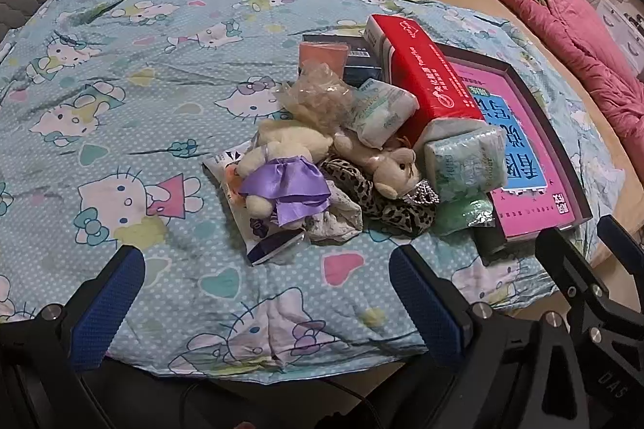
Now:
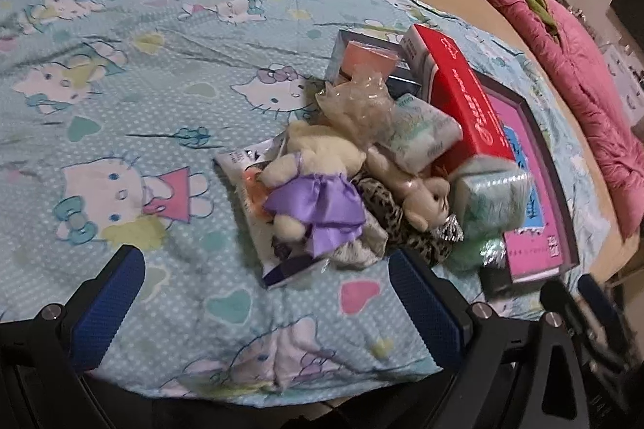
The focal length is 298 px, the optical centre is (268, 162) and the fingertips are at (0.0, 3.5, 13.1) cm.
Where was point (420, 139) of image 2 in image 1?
[375, 115]
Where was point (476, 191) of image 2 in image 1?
[442, 153]
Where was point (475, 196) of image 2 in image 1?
[441, 158]
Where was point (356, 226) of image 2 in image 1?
[321, 198]
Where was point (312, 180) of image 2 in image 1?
[275, 164]
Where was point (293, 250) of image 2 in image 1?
[270, 228]
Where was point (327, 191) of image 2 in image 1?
[288, 170]
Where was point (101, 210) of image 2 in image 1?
[112, 216]
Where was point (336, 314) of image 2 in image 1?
[320, 285]
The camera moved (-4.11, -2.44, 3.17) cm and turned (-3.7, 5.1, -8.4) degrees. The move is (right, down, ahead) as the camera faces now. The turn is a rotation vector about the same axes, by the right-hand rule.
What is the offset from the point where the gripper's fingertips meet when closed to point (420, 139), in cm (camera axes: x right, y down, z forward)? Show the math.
Same point in image 1: (375, 115)
Lens distortion: too large to triangulate
Estimated depth ≈ 20.1 cm
Right of the camera ≈ 11.3 cm
Down from the camera ≈ -1.7 cm
Offset = (right, down, depth) - fingertips = (11.3, -1.7, 20.1) - (0.0, 3.5, 13.1) = (11.3, -5.2, 7.0) cm
Between the fingers? no
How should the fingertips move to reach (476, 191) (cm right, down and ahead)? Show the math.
Same point in image 1: (442, 153)
Lens distortion: too large to triangulate
Estimated depth ≈ 18.7 cm
Right of the camera ≈ 15.9 cm
Down from the camera ≈ 2.3 cm
Offset = (right, down, depth) - fingertips = (15.9, 2.3, 18.7) - (0.0, 3.5, 13.1) = (15.9, -1.2, 5.6) cm
Between the fingers? no
